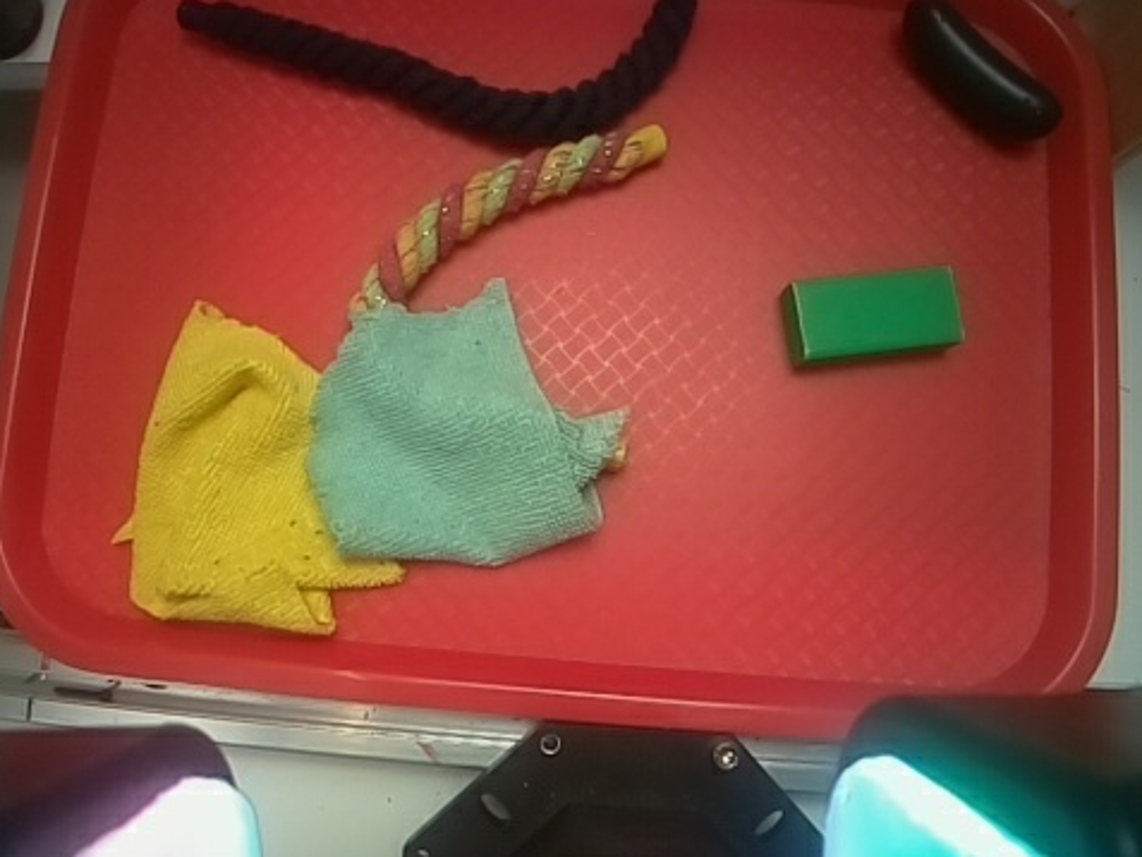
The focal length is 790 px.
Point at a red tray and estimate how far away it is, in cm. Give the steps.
Pixel: (942, 566)
Opposite edges: (13, 273), (1113, 361)
Size in pixels = sqrt((1113 - 13)^2 + (361 - 273)^2) = 1104 px
True size: about 41.0 cm
Depth = focal length * true size / size in pixels = 790 * 41.0 / 1104 = 29.3 cm
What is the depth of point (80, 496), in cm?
29.3
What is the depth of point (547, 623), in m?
0.28
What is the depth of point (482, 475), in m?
0.28
